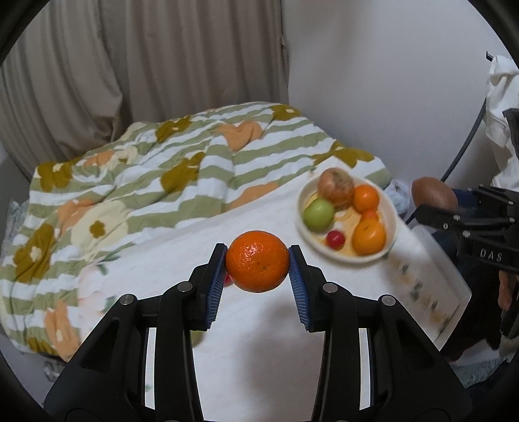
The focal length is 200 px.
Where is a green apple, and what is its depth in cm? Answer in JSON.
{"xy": [318, 214], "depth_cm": 30.1}
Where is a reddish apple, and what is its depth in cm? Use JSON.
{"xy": [335, 188], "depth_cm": 32.0}
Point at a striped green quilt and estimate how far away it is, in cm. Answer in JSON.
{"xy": [162, 175], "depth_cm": 69.5}
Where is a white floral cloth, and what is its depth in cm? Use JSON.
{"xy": [259, 340], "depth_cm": 21.8}
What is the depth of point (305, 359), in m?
0.195
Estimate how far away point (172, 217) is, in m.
0.582
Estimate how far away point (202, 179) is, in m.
0.606
